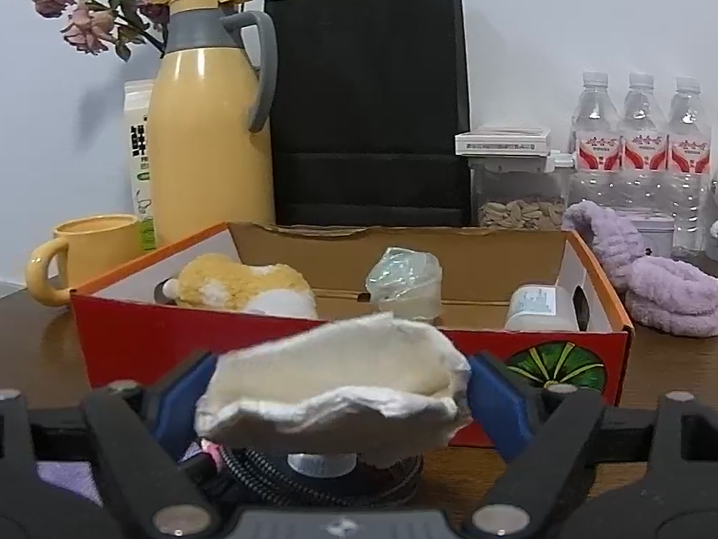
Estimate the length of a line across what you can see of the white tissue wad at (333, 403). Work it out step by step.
Actual size ≈ 3.4 cm
Opposite edges: (327, 454), (345, 320)
Size in the image = √((345 - 327)² + (454 - 320)²) = 135 px
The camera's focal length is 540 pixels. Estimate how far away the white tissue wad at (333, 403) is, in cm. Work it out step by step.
Depth = focal length · actual size / size in the image = 540 · 3.4 / 135 = 13.6 cm
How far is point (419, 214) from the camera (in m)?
0.628
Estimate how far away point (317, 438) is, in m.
0.120
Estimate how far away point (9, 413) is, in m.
0.075
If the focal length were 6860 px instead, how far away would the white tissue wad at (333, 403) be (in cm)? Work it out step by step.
Depth = focal length · actual size / size in the image = 6860 · 3.4 / 135 = 172.8 cm
